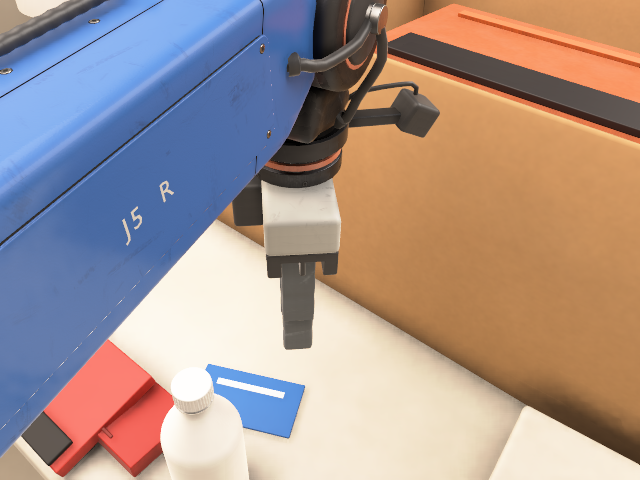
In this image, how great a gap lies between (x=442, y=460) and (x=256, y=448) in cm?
19.5

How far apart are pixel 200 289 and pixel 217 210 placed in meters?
0.537

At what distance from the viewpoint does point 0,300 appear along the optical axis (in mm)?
149

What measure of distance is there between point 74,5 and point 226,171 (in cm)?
8.2

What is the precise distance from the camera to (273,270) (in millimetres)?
366

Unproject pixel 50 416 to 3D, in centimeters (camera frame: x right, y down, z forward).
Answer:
(-28.2, 18.5, 59.0)

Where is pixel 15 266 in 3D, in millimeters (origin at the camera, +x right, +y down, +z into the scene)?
(-81, 7, 151)

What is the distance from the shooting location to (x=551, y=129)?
17.77 inches

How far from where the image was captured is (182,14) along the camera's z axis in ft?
0.691

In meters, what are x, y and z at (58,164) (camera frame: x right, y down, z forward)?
(-0.072, -0.021, 0.154)

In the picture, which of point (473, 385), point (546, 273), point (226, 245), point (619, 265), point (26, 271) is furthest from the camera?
point (226, 245)

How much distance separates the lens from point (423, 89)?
50.9 centimetres

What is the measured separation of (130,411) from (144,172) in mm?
479

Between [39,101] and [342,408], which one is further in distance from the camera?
[342,408]

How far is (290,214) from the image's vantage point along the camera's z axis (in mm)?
345

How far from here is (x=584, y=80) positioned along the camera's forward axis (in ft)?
2.297

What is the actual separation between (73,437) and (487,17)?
789mm

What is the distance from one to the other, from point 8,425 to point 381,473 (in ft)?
1.553

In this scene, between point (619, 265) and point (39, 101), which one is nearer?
point (39, 101)

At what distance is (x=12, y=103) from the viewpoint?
0.167 m

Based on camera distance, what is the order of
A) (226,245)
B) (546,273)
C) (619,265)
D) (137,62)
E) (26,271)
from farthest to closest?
(226,245) > (546,273) > (619,265) > (137,62) > (26,271)

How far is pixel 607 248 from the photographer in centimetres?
47.3

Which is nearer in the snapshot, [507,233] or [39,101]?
[39,101]
